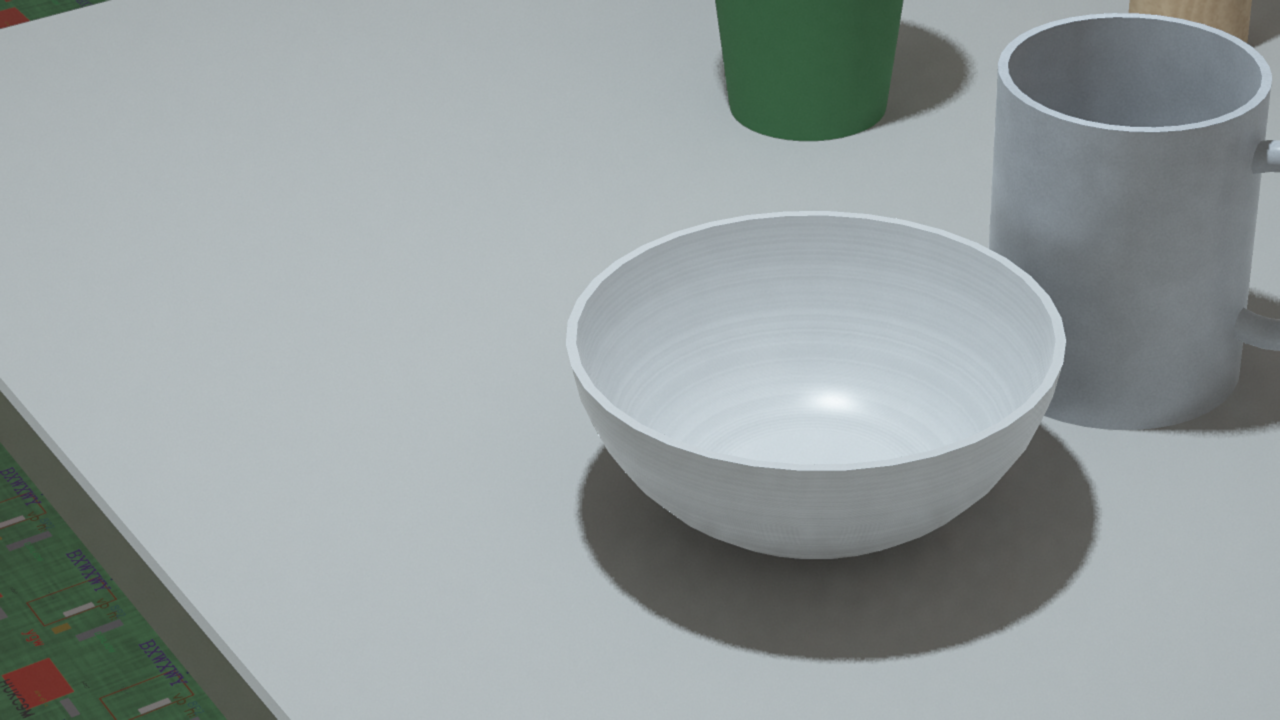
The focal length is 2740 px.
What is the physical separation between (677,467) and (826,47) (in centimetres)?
29.3

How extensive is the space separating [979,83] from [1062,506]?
28.8 centimetres

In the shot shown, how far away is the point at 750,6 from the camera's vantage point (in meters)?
1.005

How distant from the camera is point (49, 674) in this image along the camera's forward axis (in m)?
2.299

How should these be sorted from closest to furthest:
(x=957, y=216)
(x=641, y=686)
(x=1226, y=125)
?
(x=641, y=686) < (x=1226, y=125) < (x=957, y=216)

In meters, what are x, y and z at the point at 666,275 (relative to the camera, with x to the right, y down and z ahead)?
(0.008, -0.026, 0.855)

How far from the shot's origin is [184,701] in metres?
2.265

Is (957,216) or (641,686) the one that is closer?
(641,686)

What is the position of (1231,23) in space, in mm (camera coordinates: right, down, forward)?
(232, -132, 1076)

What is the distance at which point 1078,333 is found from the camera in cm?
84.7

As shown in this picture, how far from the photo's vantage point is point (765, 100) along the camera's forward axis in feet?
3.371

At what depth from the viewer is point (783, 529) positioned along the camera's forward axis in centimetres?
76.4

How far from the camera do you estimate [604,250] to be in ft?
3.169

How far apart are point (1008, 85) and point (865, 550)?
155 millimetres

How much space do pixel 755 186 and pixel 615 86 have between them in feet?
0.327

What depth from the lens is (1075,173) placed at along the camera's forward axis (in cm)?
82.0

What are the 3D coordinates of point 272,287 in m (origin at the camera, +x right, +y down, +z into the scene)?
(-0.127, -0.025, 0.949)

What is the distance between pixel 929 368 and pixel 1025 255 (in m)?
0.046

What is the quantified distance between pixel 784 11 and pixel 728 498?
0.293 metres

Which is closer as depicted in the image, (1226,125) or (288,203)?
(1226,125)

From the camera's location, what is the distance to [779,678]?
0.760 meters

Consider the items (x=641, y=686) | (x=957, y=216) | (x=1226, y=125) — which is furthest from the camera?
(x=957, y=216)

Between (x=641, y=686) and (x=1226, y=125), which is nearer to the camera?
(x=641, y=686)
